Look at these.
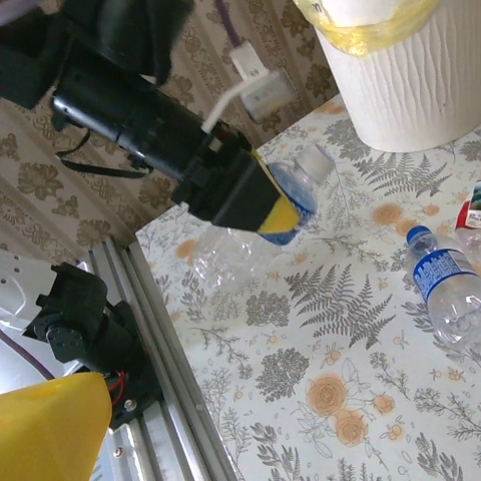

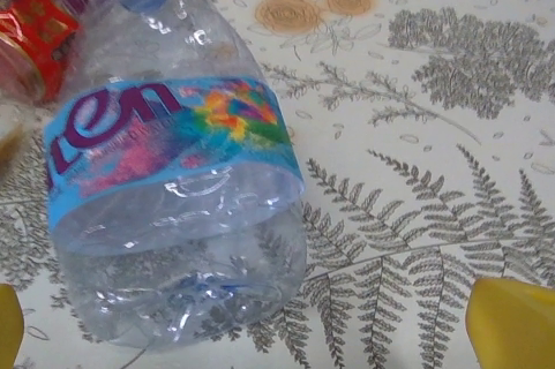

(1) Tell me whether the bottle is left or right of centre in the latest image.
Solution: Left.
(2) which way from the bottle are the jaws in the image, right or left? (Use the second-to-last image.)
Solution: Left.
